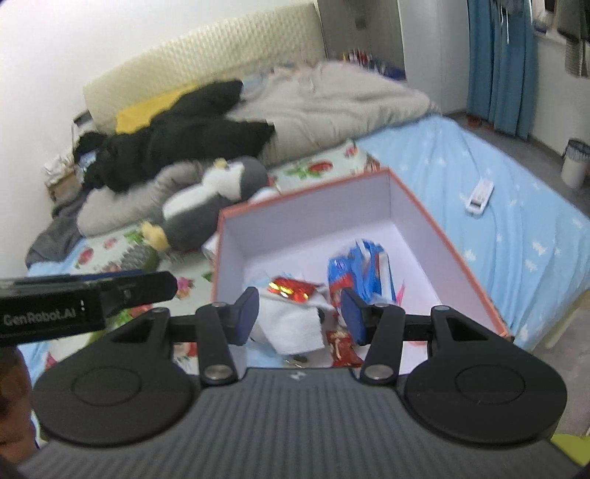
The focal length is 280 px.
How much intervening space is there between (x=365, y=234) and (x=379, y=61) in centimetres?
183.2

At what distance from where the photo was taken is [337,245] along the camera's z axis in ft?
1.654

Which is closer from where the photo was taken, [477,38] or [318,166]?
[318,166]

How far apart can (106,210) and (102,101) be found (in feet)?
4.647

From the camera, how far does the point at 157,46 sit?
141.2 cm

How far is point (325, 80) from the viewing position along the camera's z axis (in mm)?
1086

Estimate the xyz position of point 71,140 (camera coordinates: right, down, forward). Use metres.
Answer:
(-1.741, -0.674, 1.471)

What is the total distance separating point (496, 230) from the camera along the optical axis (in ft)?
1.418

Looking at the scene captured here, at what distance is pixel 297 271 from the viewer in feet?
1.580

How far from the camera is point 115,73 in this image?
1.401m

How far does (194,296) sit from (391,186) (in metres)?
0.420

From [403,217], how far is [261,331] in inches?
11.77

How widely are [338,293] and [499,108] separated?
2.172m

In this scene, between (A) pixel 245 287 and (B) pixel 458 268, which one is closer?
(B) pixel 458 268

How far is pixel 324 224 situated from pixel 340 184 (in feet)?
0.283

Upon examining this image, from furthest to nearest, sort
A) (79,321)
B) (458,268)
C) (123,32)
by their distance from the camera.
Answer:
1. (123,32)
2. (458,268)
3. (79,321)

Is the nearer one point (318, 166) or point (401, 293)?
point (401, 293)

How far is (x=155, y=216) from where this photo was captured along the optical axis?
22.80 inches

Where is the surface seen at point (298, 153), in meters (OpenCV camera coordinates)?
(0.000, -0.217, 0.768)

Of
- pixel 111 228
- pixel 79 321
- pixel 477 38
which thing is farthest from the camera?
pixel 477 38

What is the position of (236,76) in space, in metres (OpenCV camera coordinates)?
(-0.441, -1.088, 1.699)

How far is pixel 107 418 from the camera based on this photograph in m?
0.037

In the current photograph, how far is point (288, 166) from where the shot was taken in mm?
763
